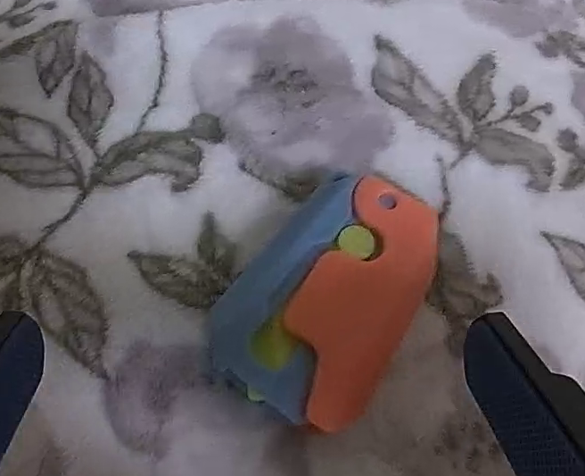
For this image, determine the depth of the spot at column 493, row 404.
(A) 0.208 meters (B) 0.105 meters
(B)
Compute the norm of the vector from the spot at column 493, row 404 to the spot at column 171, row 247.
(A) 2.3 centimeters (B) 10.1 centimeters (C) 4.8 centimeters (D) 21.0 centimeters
(B)
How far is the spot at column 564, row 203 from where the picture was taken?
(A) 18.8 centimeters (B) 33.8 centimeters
(A)
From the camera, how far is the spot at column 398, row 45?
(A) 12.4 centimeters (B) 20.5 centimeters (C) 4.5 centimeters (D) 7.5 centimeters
(B)
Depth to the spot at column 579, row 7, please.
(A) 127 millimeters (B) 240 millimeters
(B)
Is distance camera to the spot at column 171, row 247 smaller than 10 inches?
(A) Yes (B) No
(A)
